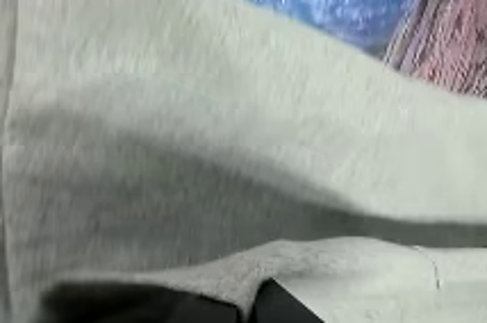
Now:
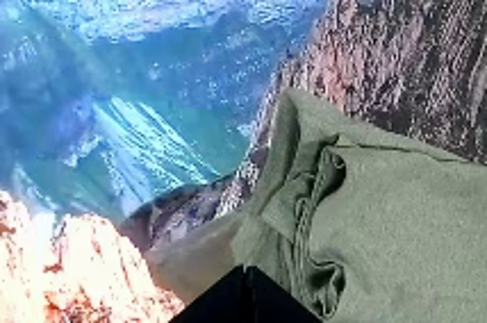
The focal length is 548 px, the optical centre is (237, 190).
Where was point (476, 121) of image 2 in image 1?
out of view
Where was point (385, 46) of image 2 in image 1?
out of view
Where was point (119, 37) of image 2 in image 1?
out of view
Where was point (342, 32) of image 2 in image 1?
out of view
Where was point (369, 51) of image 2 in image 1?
out of view
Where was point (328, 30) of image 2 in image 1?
out of view
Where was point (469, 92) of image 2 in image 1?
out of view
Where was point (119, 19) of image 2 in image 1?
out of view
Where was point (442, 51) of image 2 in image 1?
out of view
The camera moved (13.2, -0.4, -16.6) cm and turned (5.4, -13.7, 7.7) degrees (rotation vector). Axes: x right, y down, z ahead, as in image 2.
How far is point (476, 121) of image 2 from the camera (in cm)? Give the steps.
In image 1: out of view, so can't triangulate
Depth by eye ≈ 57.5 cm
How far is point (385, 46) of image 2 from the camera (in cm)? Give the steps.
In image 1: out of view, so can't triangulate
Depth by eye ≈ 52.0 cm
